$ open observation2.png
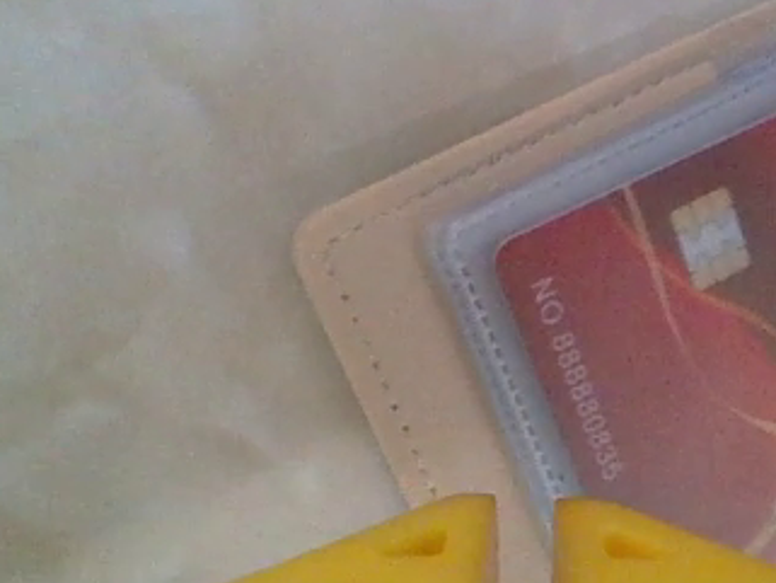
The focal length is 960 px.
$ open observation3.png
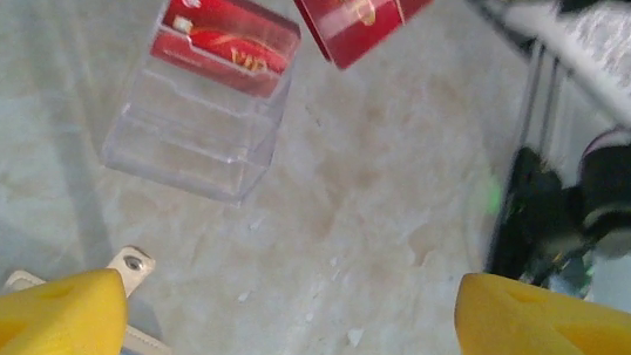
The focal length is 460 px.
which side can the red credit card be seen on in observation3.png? Left
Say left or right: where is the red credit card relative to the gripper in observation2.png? Right
